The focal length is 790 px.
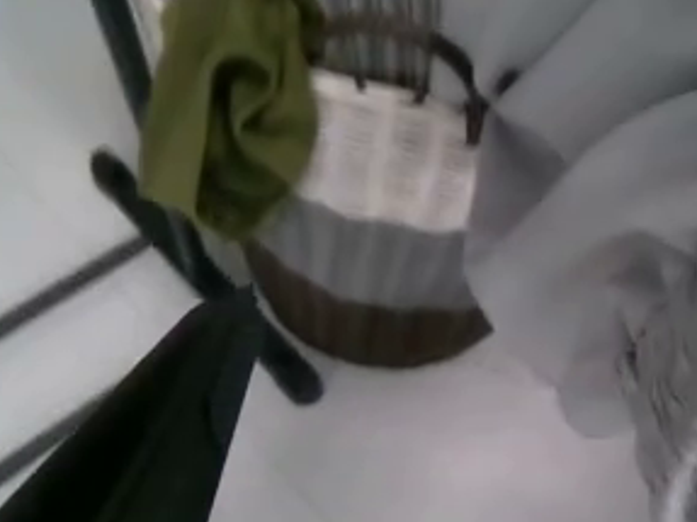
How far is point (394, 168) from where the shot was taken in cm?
58.6

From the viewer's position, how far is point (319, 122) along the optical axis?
0.550 metres

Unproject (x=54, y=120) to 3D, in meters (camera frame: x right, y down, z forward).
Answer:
(-0.366, -0.177, 1.114)

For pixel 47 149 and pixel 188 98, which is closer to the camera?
pixel 188 98

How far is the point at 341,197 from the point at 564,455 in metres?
0.457

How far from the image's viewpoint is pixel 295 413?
90.8cm

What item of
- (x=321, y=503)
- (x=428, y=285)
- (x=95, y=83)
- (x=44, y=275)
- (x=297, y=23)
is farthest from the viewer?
(x=95, y=83)

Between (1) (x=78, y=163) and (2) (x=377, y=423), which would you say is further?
(1) (x=78, y=163)

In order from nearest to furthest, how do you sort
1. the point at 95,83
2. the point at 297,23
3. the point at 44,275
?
the point at 297,23 < the point at 44,275 < the point at 95,83

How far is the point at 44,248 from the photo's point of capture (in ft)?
3.329

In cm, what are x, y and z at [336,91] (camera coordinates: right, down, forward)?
(-0.5, -11.0, 53.5)

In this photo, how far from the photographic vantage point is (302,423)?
0.903m

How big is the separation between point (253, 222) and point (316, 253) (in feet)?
0.365

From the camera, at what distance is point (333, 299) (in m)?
0.796

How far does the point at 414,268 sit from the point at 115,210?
1.574 ft

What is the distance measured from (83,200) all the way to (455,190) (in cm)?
60.3

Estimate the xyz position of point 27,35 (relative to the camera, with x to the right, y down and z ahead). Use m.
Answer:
(-0.418, -0.299, 1.183)

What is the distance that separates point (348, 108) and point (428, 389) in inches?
18.32

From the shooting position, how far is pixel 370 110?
54.4 centimetres

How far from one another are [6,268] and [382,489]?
50.8 centimetres

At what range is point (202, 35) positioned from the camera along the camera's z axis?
0.497 meters

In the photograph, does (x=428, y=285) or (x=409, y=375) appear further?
(x=409, y=375)

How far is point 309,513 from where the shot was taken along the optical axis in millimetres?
854
